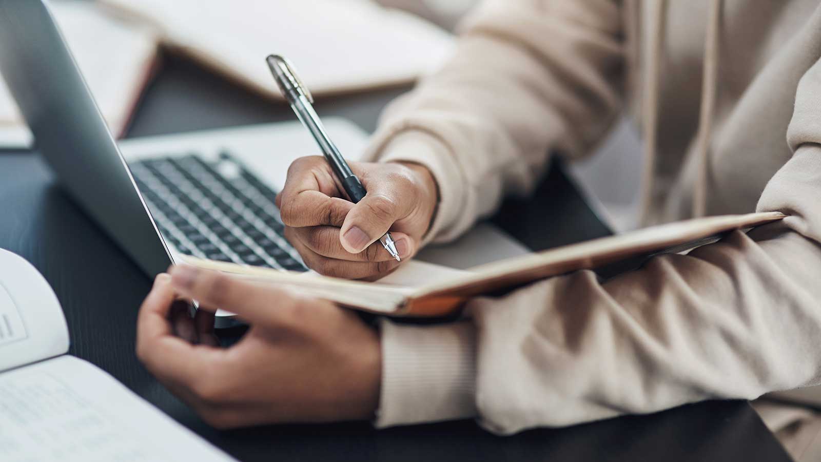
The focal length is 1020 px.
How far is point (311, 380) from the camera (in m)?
0.476
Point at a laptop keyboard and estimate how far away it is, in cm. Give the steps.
Position in the image: (216, 210)
Endpoints: (131, 162), (306, 268)
Span in pixels = √((306 − 131)² + (268 − 162)²) = 205 px
Real span ≈ 13.6 cm
Depth = focal length × real span ÷ span in pixels = 1020 × 13.6 ÷ 205 = 67.7 cm
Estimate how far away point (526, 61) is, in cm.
83.1
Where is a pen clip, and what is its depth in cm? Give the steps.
Position in the image: (287, 76)
Endpoints: (269, 56), (312, 103)
Span in pixels = √((312 − 269)² + (103 − 56)²) = 64 px
Real span ≈ 3.7 cm
Depth = focal length × real span ÷ span in pixels = 1020 × 3.7 ÷ 64 = 59.0 cm
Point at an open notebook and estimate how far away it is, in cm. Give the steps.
Position in the image: (497, 274)
Endpoints: (190, 262), (781, 217)
Span in pixels = √((781 − 190)² + (262 − 217)²) = 593 px
Real span ≈ 27.7 cm
Depth = focal length × real span ÷ span in pixels = 1020 × 27.7 ÷ 593 = 47.6 cm
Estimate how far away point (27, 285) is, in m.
0.536
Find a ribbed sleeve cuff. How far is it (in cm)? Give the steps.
Position in the image: (437, 168)
Endpoints: (399, 132), (459, 218)
Span in pixels = √((459 − 399)² + (218 − 132)²) = 105 px
Real span ≈ 6.8 cm
Depth = focal length × real span ÷ span in pixels = 1020 × 6.8 ÷ 105 = 66.1 cm
